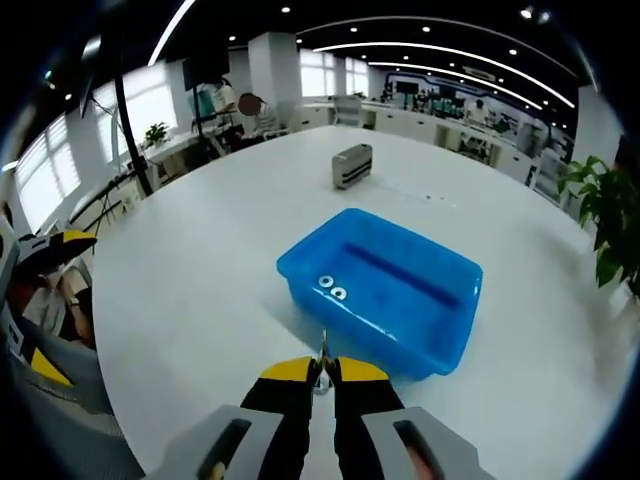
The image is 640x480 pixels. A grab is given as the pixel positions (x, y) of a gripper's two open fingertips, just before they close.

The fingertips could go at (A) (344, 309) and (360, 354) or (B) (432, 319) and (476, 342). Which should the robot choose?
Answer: B

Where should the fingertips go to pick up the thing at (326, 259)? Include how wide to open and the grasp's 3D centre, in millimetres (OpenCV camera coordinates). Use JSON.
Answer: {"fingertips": [[342, 354], [360, 309]], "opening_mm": 44, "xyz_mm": [24, 60, 163]}

